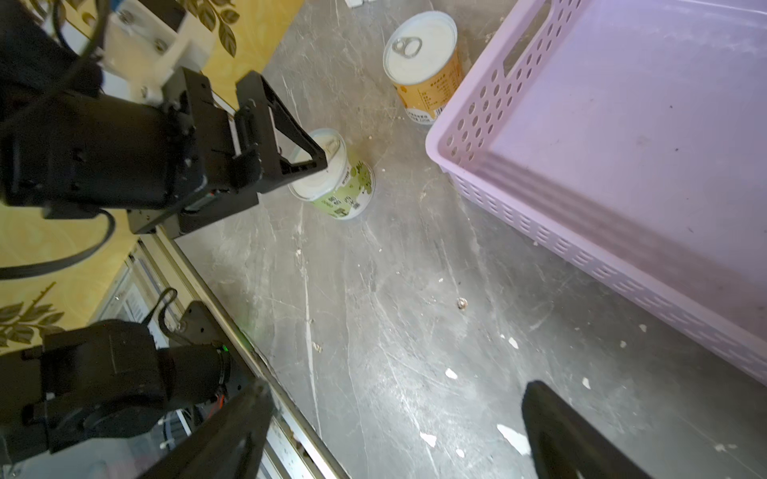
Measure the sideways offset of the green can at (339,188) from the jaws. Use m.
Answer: 0.052 metres left
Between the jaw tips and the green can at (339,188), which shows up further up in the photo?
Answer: the green can at (339,188)
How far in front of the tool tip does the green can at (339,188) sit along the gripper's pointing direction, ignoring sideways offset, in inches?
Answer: 7.8 inches
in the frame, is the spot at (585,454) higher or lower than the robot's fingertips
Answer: lower
